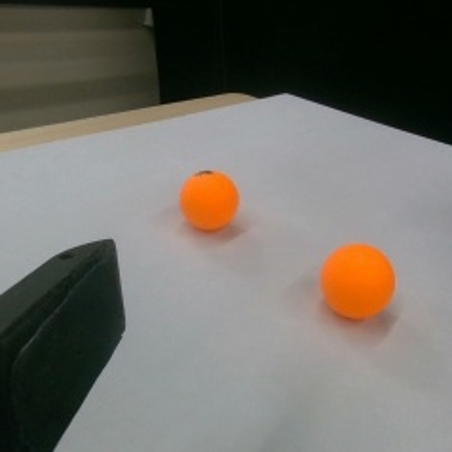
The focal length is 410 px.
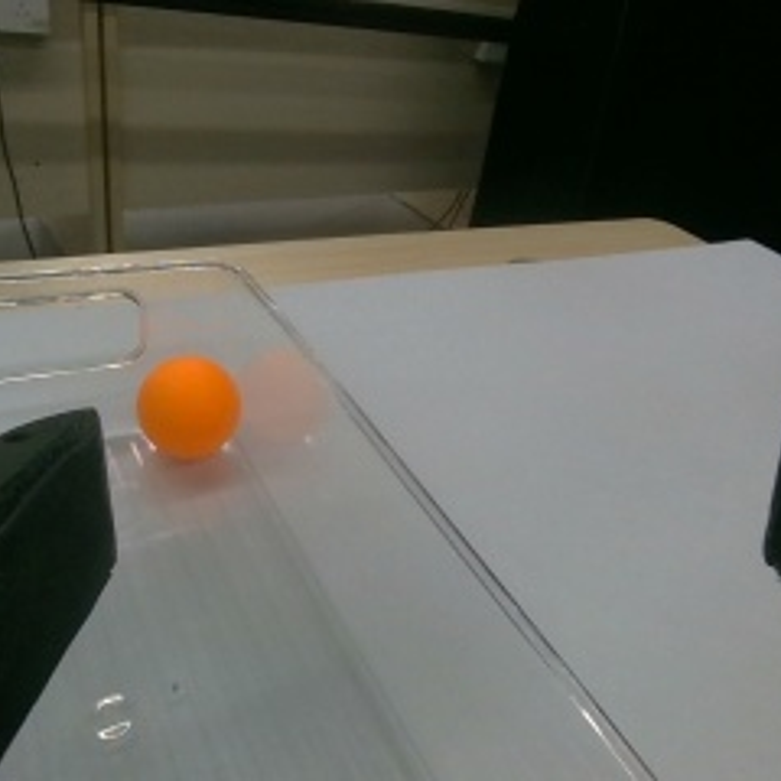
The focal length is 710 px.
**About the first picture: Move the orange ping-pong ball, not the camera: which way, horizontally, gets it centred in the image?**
left

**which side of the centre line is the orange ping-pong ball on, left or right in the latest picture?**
left

